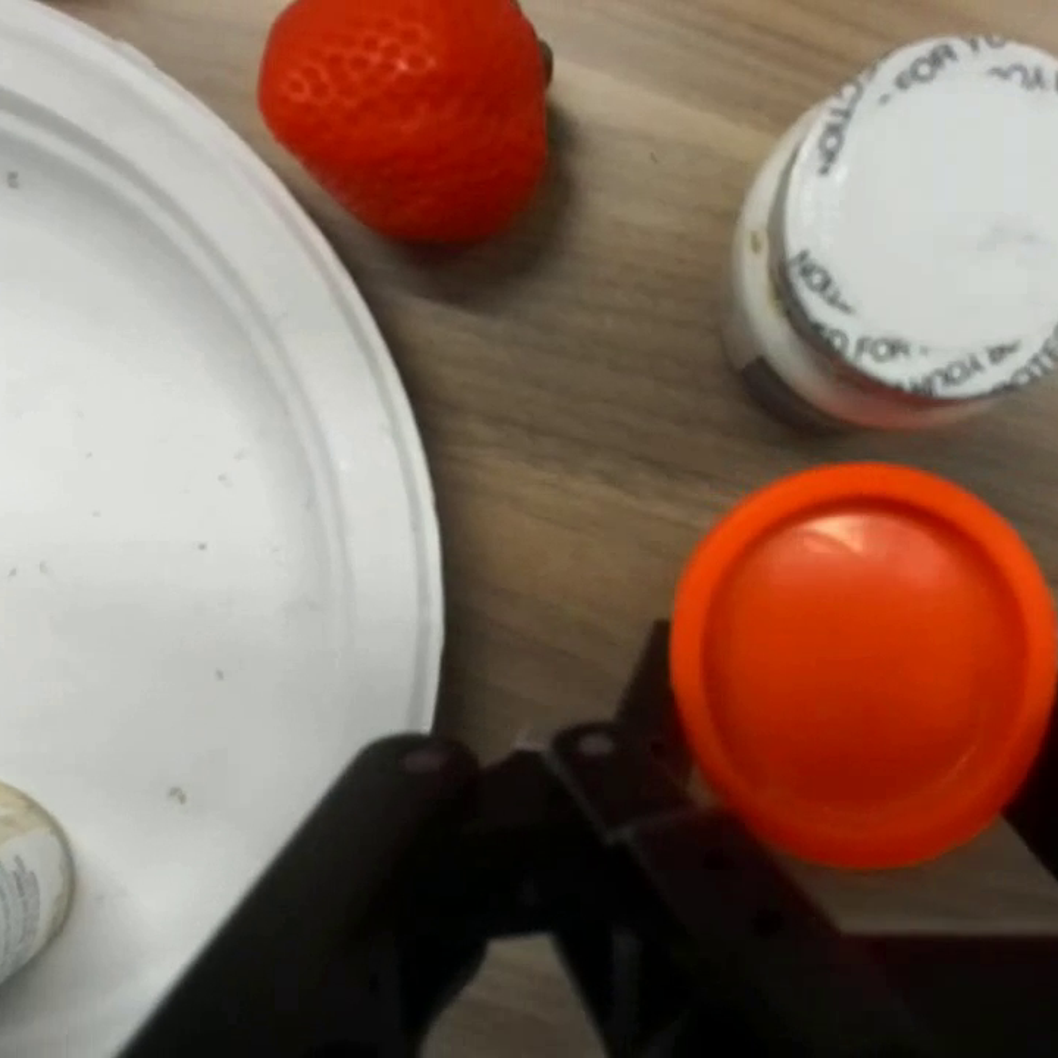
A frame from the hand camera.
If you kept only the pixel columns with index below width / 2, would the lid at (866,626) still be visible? no
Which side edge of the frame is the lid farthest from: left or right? left
